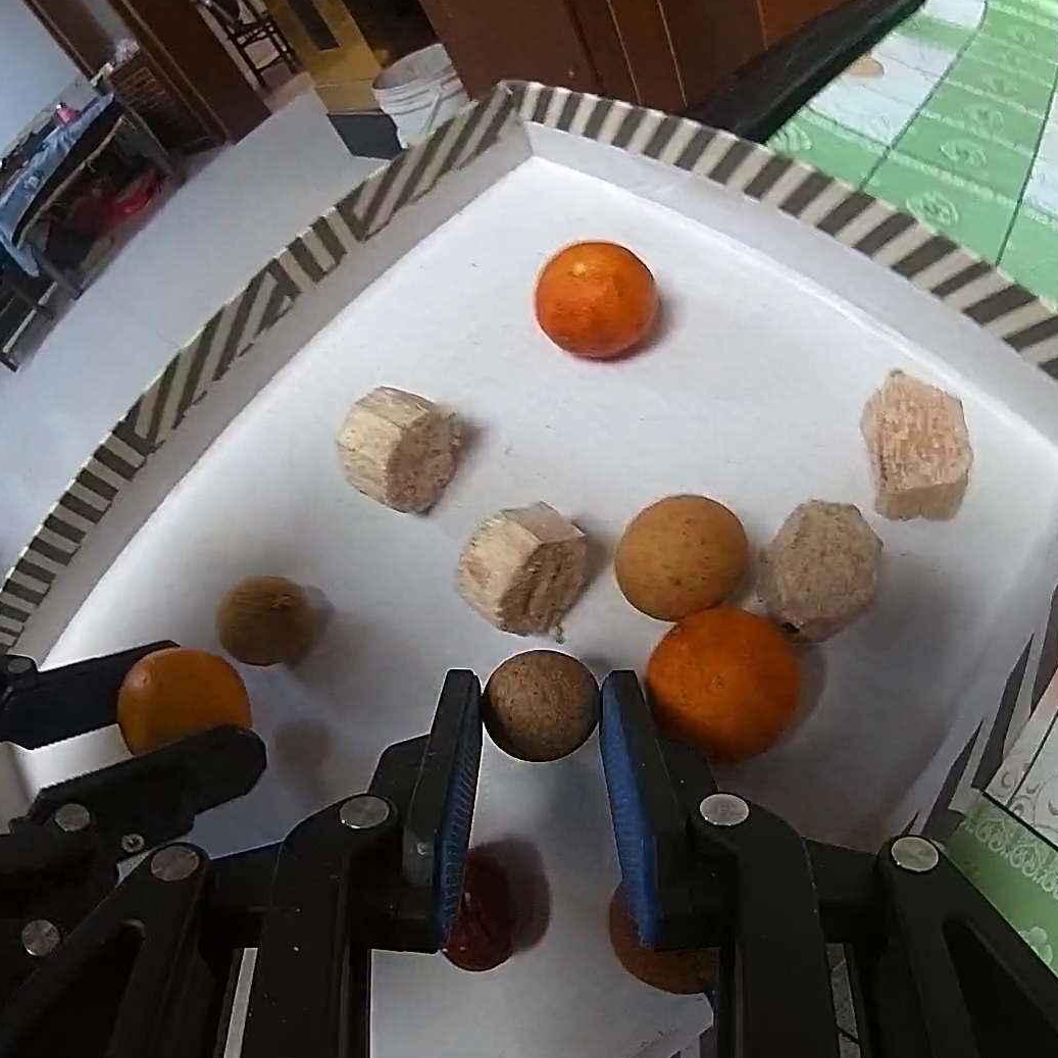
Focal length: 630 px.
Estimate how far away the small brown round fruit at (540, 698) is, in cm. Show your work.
Real size: about 2.1 cm
Edge pixels: (540, 650), (540, 762)
Size in the image = 762 - 650 = 112 px
Depth = focal length * real size / size in the image = 630 * 2.1 / 112 = 11.8 cm
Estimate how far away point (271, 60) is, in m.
3.028
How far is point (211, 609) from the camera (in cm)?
17.5
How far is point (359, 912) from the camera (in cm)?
6.4
